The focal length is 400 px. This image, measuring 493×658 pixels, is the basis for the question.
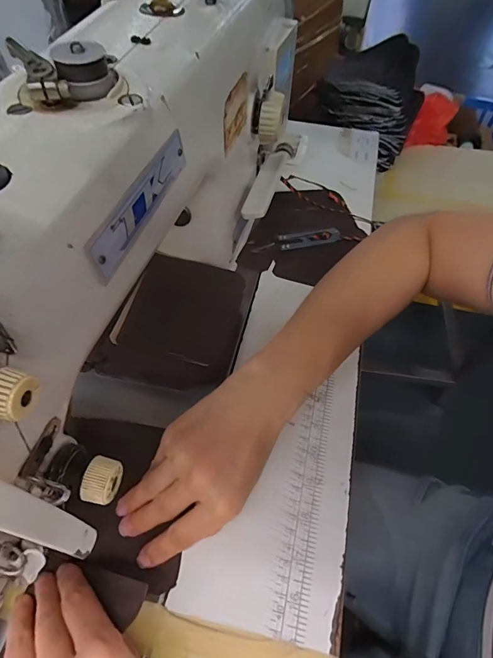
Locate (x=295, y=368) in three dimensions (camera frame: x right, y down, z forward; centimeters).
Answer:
(3.5, 2.8, 28.0)

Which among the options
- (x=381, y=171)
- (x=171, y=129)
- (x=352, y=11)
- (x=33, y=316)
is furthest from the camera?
(x=352, y=11)

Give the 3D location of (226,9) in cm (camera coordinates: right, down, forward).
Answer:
(-1.4, -22.6, 28.4)

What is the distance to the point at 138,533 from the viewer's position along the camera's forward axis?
273 millimetres

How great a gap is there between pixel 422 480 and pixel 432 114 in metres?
0.614

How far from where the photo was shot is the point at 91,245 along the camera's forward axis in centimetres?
17.0

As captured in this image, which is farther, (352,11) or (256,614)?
(352,11)

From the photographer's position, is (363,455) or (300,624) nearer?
(300,624)

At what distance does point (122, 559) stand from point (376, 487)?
30.8cm

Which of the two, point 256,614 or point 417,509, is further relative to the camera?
point 417,509

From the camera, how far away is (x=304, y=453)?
1.043 feet

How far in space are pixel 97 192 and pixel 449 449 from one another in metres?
1.208

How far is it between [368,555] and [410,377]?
68.0 cm

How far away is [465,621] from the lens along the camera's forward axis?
35.7 cm

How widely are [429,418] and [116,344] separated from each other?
104.2cm

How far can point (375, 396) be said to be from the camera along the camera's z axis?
44.92 inches

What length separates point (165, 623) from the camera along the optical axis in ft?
0.823

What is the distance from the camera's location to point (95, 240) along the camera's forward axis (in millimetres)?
172

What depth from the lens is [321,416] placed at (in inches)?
13.26

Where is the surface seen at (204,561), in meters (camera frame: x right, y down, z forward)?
(-0.028, 0.158, 0.272)

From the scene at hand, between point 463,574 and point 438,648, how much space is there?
0.233 feet

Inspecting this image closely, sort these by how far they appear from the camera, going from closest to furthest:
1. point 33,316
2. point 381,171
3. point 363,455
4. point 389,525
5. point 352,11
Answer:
point 33,316 < point 389,525 < point 381,171 < point 363,455 < point 352,11

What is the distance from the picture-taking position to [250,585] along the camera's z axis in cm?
26.5
